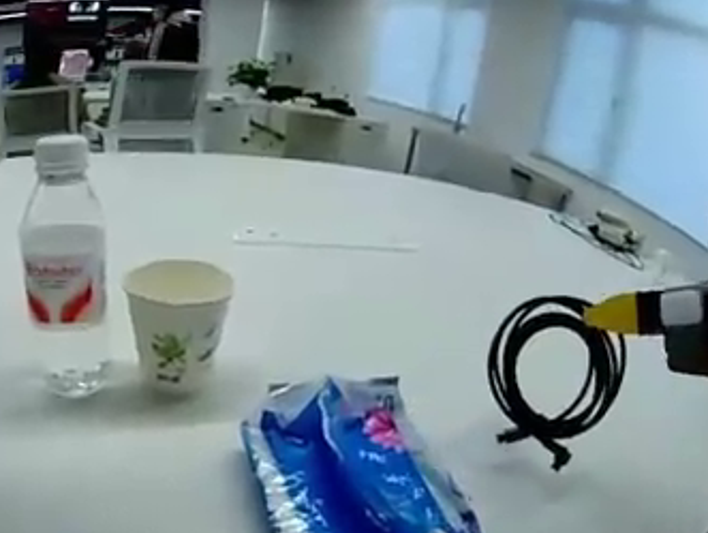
Tell me the distance from the viewpoint to point [60, 37]. Round it. Use a full sentence. Point [60, 37] sits 2.4 meters from the camera.
Could you work out the distance between point [289, 133] and point [587, 189]? Round it. Use a full sentence. distance from point [289, 133] to point [587, 189] is roughly 2.5 meters
distance from camera to point [165, 379]? Round it. Use a full sentence. The estimated depth of point [165, 379] from the camera is 0.3 meters.
Which of point [54, 26] and point [289, 133] is the camera farther from? Use a full sentence. Of point [54, 26] and point [289, 133], the more distant from the viewpoint is point [289, 133].
From the camera, how far is point [587, 189]? Round it. Use a full sentence. Along the camera's viewing axis, point [587, 189] is 2.5 meters out.
